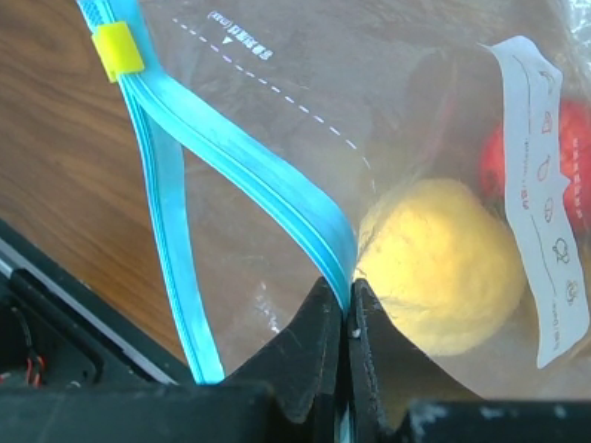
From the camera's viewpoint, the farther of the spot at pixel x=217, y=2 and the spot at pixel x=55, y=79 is the spot at pixel x=55, y=79.
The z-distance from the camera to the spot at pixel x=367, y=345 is 9.6 cm.
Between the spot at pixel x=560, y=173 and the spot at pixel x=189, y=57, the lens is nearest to the spot at pixel x=560, y=173.
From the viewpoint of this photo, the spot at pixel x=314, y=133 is 38.9 cm away.
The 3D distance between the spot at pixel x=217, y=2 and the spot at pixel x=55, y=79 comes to 16.8 cm.
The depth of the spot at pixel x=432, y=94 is 35.1 cm.
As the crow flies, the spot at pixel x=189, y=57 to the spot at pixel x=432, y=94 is 17.6 cm.
